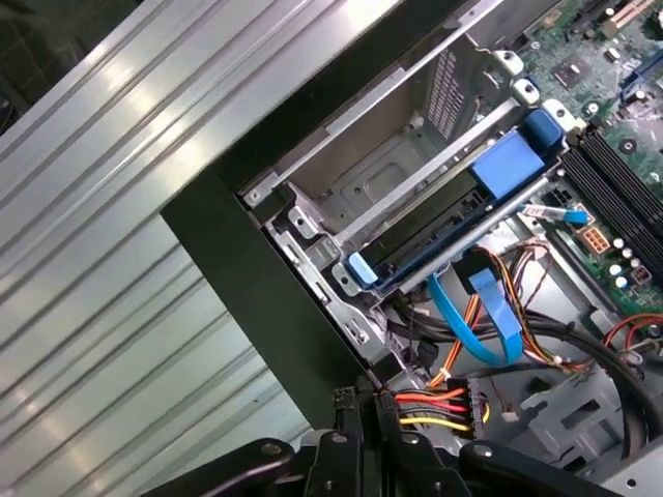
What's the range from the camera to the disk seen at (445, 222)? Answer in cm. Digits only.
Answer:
19.4
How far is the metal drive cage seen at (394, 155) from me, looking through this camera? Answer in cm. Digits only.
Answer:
34.8
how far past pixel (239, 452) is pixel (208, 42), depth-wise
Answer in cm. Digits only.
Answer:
27.9
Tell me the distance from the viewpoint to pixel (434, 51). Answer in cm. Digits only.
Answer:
18.4
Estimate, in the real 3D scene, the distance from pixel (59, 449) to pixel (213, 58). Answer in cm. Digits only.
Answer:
40.1
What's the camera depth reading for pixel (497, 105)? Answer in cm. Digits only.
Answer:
21.3
